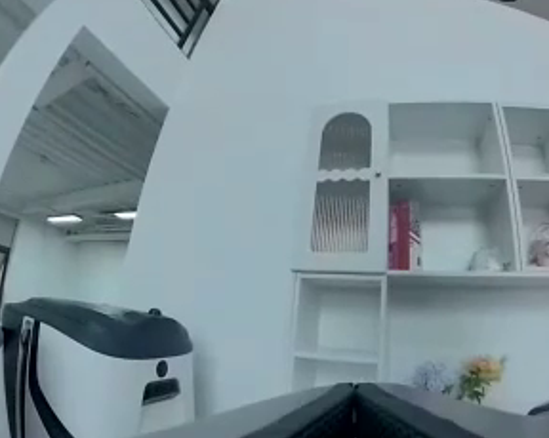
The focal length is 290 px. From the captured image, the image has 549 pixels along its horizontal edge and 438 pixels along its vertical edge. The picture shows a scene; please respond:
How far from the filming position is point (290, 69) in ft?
5.224

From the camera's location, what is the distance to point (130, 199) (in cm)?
403.9

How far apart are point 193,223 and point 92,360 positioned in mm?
853

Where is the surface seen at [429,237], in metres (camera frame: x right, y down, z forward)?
(0.580, 0.062, 0.973)

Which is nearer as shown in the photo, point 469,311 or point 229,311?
point 469,311

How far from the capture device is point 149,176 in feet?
5.780

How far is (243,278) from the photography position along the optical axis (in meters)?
1.238

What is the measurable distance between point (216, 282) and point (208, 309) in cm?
12.3

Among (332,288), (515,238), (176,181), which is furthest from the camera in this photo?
(176,181)

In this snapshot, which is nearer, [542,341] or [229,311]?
[542,341]

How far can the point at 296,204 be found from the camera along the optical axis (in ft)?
4.103

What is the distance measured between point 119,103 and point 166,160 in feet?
3.337

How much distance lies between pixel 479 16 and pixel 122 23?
6.781ft

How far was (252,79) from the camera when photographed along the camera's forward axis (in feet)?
5.551

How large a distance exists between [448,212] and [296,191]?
650 millimetres

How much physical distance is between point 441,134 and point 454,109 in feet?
0.510

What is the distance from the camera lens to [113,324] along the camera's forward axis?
762 millimetres

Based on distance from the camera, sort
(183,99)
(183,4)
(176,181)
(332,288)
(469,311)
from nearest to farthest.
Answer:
(469,311) < (332,288) < (176,181) < (183,99) < (183,4)

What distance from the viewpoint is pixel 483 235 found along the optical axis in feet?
2.898

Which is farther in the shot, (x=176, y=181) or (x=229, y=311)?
(x=176, y=181)

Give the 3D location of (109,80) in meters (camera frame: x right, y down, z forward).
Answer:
(-1.053, -0.856, 1.698)

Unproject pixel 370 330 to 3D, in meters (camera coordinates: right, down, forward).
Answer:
(0.336, 0.405, 0.947)

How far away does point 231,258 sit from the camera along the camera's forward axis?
1.298m
